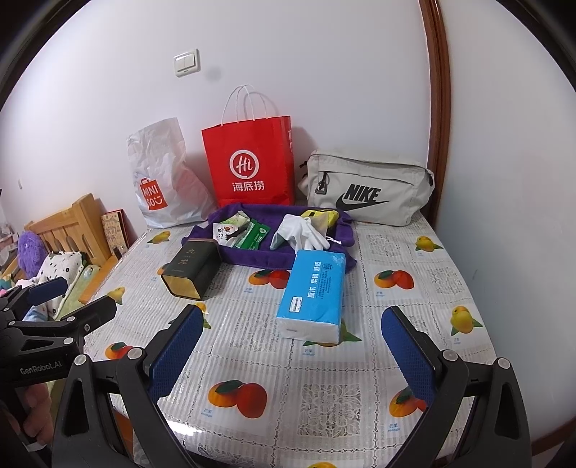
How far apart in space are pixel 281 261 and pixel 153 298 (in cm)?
29.0

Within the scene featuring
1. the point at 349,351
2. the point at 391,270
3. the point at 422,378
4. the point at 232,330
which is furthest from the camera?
the point at 391,270

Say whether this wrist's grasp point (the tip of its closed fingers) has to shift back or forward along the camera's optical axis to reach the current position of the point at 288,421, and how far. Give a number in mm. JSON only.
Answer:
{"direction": "forward", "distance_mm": 83}

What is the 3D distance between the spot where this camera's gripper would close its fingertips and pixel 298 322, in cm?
17.5

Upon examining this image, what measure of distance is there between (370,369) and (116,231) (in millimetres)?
1098

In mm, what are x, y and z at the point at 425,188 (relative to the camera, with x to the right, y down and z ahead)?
(384, -162, 545)

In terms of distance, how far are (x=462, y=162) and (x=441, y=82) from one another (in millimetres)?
278

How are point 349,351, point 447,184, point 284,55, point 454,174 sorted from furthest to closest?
point 447,184 → point 454,174 → point 284,55 → point 349,351

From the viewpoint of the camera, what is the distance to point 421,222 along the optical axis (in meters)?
0.565

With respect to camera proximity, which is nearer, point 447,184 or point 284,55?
point 284,55

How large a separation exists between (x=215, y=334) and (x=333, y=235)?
331 millimetres

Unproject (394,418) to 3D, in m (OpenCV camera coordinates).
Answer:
(0.129, 0.220, 0.195)

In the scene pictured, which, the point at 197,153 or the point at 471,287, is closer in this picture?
the point at 471,287

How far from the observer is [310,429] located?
0.656 feet

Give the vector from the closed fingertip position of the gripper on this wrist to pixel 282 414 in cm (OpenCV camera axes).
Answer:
(-1.4, 17.8, 9.2)

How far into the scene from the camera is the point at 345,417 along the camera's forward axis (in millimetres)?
209

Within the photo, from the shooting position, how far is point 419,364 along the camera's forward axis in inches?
2.63

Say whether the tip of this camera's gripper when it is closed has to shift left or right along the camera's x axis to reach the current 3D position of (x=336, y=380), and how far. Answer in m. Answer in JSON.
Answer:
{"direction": "right", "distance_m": 0.058}

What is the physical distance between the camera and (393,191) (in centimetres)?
51.9

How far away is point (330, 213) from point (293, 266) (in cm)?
20.1

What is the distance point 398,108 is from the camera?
0.550 meters

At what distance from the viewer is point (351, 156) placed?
53.9cm

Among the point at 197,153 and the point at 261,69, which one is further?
the point at 197,153

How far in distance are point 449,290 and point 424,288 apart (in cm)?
6.0

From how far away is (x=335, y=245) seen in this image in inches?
17.17

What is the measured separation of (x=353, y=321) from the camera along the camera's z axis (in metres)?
0.335

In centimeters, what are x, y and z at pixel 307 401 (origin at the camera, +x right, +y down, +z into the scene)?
(1.9, 20.3, 23.4)
